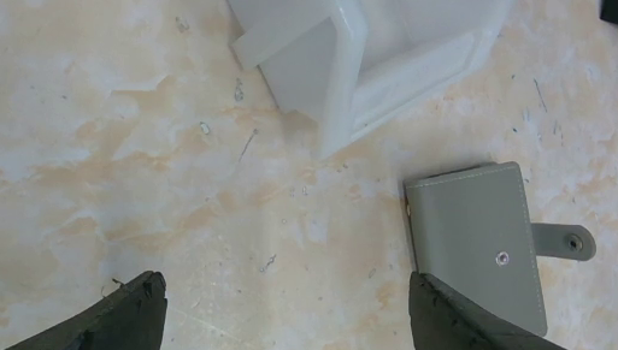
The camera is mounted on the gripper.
For pixel 110,82 versus pixel 386,144, the deeper object is pixel 386,144.
The actual distance between pixel 318,55 and pixel 110,82 is close to 8.6 cm.
The camera depth at pixel 82,12 is 21.2 cm.
Looking through the camera, pixel 312,205 is about 26.0 cm away.
The camera is separated from pixel 351,332 by 26.4 cm.
The distance from the camera to pixel 498,340 comes out to 9.5 cm.
In camera coordinates, pixel 318,55 has a depth of 20.6 cm.
